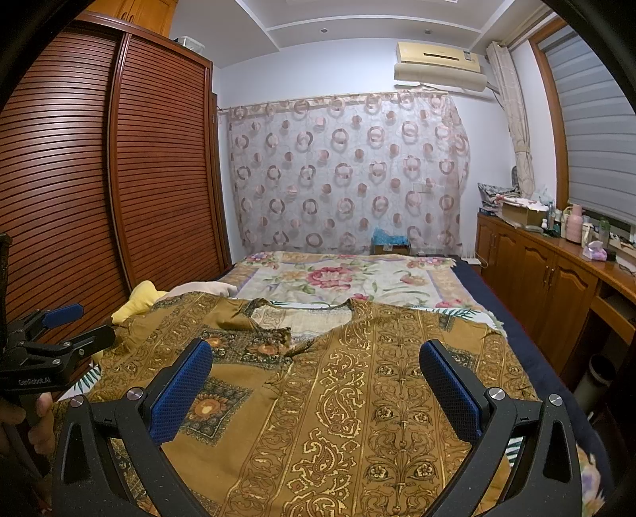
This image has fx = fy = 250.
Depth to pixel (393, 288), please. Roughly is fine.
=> 113 cm or so.
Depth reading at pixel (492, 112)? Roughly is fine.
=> It's roughly 148 cm from the lens.
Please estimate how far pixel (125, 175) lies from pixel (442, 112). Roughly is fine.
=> Close to 230 cm.
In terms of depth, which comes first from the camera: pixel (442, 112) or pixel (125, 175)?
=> Pixel (125, 175) is nearer.
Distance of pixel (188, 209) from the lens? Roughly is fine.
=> 111 cm or so.
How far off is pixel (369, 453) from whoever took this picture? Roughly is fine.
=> 19 cm.
